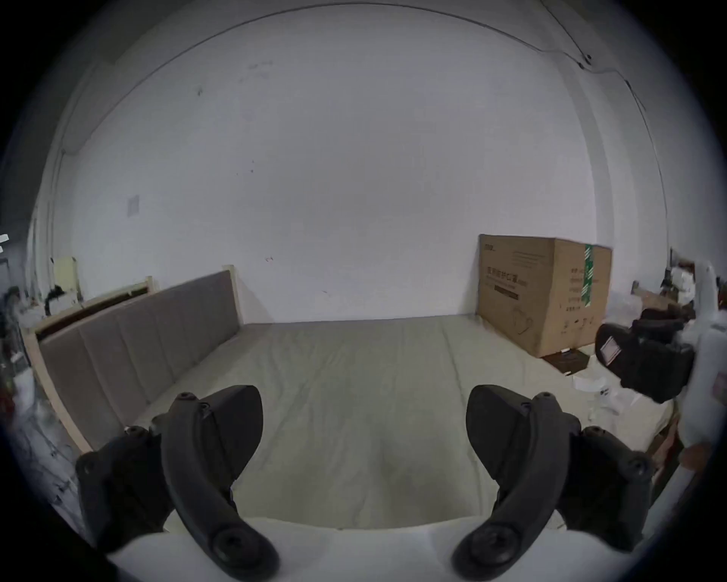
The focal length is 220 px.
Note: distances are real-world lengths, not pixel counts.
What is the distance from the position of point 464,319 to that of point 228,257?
4.834 feet

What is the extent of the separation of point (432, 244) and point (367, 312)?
0.547m

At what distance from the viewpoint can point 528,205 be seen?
110.3 centimetres

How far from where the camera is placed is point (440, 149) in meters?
1.033

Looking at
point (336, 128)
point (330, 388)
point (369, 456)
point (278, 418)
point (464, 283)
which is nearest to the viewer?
point (369, 456)

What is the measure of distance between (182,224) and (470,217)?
1879mm

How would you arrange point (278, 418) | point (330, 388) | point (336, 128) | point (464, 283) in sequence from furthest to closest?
point (464, 283)
point (336, 128)
point (330, 388)
point (278, 418)

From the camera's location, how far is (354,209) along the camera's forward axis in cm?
111.9

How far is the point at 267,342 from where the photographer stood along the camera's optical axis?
0.977 m

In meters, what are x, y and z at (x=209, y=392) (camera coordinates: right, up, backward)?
(-0.535, -0.349, -0.573)

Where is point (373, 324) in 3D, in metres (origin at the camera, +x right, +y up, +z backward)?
(0.054, -0.179, -1.179)

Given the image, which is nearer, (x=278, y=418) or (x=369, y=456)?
(x=369, y=456)

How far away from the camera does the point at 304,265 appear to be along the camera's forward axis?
1.186m

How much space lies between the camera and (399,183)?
3.569 ft

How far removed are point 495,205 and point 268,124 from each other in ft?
4.876

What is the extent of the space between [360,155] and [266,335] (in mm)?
1112

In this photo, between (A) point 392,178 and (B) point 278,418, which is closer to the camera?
(B) point 278,418

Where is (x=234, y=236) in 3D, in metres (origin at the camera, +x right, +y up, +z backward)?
(-0.783, 0.336, -1.131)

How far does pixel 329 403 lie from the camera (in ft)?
1.889

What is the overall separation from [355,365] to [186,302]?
78.6 cm

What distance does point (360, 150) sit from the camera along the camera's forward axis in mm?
1036

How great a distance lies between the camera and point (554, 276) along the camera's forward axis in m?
0.604

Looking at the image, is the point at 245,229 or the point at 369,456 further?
the point at 245,229
